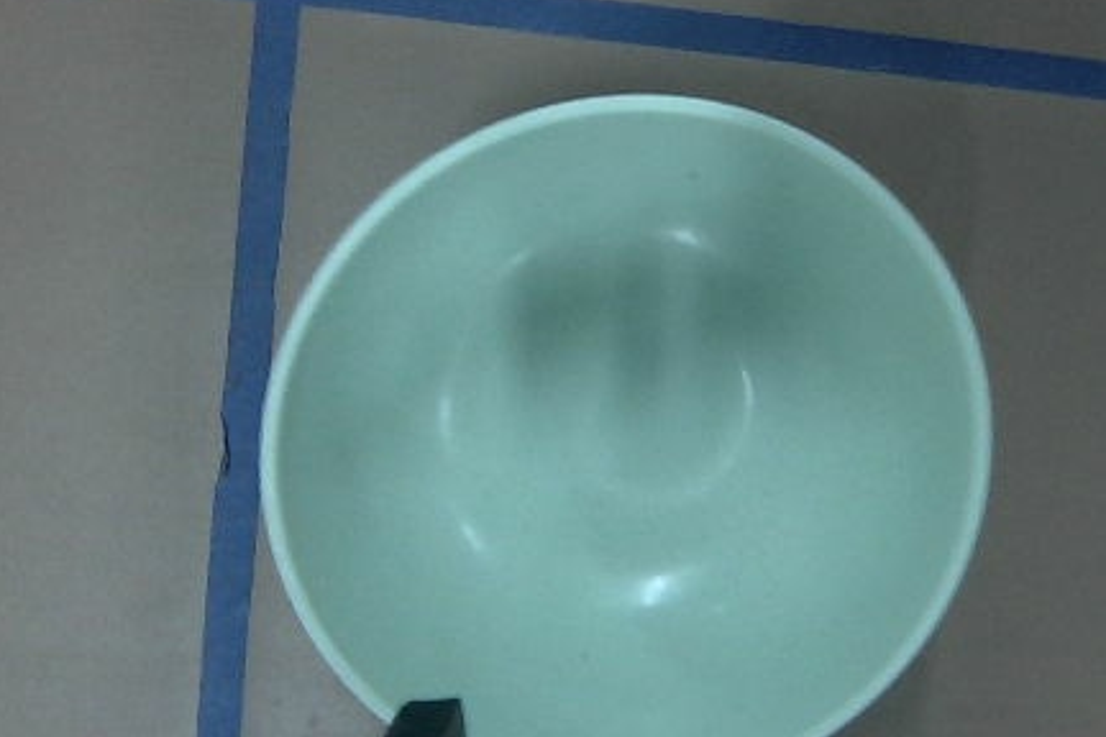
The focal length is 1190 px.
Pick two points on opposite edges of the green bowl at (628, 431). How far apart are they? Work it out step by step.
Physical span: about 14.2 cm
Edges: (322, 263), (932, 626)
Span in pixels = sqrt((932 - 322)^2 + (626 - 263)^2) = 710 px
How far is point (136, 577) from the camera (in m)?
0.28
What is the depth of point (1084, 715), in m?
0.32
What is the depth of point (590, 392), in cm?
28.7
